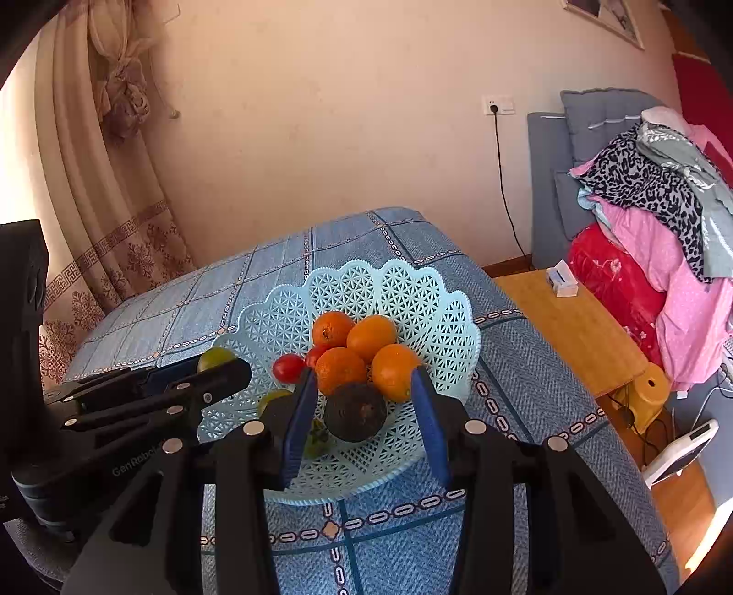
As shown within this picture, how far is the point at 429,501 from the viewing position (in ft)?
0.431

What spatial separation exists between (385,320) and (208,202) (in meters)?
1.143

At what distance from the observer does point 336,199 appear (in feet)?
3.696

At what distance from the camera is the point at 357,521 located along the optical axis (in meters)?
0.131

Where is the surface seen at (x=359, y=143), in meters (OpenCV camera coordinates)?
(-0.018, -0.638, 1.009)

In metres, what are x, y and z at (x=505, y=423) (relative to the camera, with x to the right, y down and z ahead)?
(0.095, 0.081, 0.160)

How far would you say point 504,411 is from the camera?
16.7cm

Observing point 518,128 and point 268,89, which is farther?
point 518,128

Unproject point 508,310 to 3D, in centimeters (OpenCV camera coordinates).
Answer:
(13.8, 0.7, 24.5)

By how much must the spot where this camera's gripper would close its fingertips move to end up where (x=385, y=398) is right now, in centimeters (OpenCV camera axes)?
(1.4, 3.1, 5.9)

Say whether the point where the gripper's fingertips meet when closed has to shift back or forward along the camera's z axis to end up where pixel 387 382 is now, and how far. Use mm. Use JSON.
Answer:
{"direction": "forward", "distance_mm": 54}

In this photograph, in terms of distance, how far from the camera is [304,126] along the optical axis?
3.069 ft

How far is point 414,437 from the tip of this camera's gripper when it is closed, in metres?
0.055

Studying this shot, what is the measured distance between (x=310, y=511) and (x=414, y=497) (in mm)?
68

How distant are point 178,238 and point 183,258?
97 millimetres

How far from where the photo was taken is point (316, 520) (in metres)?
0.137

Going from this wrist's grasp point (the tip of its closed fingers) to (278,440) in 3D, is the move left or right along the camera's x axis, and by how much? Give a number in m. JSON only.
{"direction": "left", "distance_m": 0.026}

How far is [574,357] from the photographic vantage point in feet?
2.075

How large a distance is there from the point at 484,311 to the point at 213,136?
1175 millimetres

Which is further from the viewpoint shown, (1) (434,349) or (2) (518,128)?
(2) (518,128)

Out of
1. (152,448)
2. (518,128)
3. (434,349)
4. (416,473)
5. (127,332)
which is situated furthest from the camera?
(518,128)

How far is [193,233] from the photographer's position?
3.561ft

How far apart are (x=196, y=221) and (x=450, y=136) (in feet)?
3.854

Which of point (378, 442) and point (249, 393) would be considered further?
point (249, 393)

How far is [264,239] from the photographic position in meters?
1.167

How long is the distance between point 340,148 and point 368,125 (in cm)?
15.1

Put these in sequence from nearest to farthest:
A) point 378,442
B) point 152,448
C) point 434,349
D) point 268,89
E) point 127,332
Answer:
point 152,448, point 378,442, point 434,349, point 127,332, point 268,89
